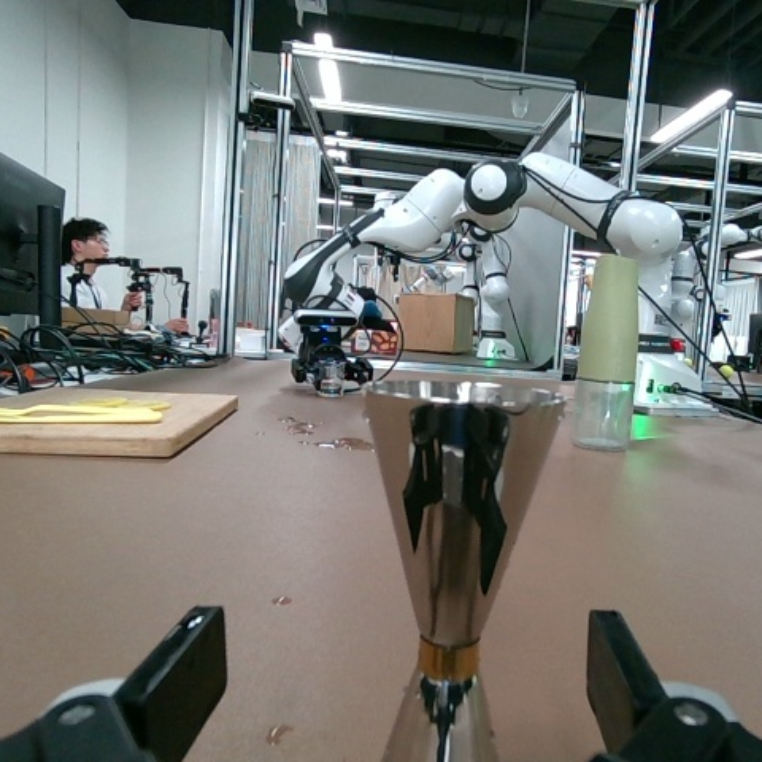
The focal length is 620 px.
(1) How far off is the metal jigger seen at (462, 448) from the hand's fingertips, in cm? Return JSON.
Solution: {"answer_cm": 6.7}
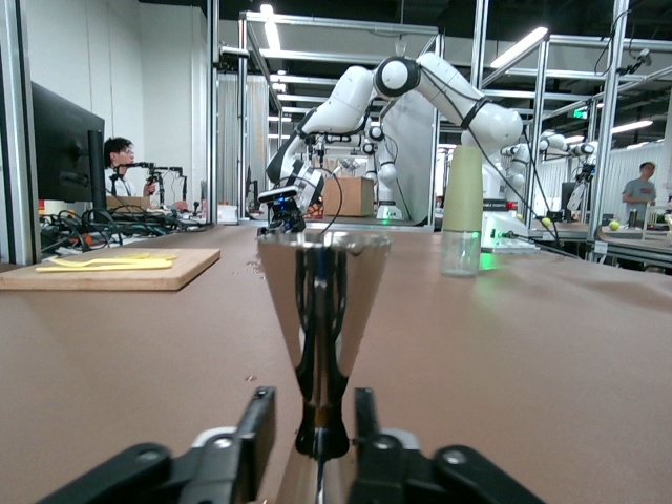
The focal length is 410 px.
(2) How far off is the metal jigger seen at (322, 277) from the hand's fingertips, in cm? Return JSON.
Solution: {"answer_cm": 7.1}
